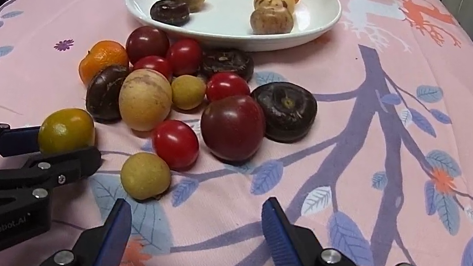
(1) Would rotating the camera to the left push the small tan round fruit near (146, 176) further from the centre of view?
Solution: no
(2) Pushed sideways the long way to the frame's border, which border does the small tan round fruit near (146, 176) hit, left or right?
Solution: right
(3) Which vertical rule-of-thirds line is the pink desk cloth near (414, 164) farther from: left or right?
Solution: left
